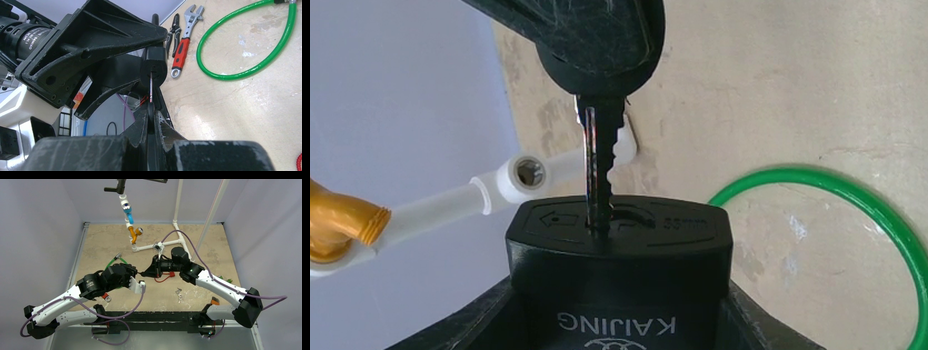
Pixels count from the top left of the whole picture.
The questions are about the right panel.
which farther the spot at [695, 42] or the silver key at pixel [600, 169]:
The spot at [695, 42].
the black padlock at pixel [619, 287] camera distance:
0.111 m.
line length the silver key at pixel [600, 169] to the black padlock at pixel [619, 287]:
0.028 m.
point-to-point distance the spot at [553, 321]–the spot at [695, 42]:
0.335 m.
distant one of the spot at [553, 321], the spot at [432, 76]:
The spot at [432, 76].
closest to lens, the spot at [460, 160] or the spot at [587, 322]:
The spot at [587, 322].
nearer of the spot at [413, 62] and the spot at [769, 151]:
The spot at [769, 151].
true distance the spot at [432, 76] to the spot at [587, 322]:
0.631 m.
